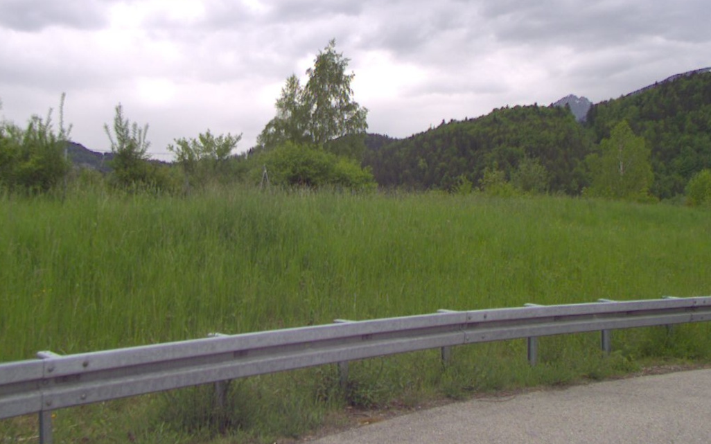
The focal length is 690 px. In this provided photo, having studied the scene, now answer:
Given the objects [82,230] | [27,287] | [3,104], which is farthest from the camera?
[3,104]

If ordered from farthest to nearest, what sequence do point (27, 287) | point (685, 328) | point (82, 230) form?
point (685, 328)
point (82, 230)
point (27, 287)

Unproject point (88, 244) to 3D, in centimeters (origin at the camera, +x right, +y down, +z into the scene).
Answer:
(-324, 26, 799)

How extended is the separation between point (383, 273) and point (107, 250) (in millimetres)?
4181

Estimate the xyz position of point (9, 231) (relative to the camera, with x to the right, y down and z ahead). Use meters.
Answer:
(-3.88, 0.11, 7.27)

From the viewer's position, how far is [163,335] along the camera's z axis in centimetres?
710

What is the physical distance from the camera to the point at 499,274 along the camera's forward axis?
36.9 feet

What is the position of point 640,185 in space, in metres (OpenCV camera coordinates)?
(23.65, -2.93, 62.06)

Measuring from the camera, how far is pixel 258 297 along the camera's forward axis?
28.2ft

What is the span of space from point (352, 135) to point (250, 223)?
115 ft

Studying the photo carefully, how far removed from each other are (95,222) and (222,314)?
2.29 metres

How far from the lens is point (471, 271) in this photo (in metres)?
10.6

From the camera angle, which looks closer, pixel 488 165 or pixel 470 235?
pixel 470 235

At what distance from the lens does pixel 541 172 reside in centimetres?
4287

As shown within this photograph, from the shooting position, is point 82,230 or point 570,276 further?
point 570,276

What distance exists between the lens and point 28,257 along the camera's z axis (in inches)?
272

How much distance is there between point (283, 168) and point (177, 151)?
6467 mm

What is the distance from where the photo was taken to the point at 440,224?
1380 centimetres

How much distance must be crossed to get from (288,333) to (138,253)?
2.18m

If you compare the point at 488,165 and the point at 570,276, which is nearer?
the point at 570,276

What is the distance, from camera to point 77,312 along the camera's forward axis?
22.2ft

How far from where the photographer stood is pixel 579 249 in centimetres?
1440

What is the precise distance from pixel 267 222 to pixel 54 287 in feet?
13.3
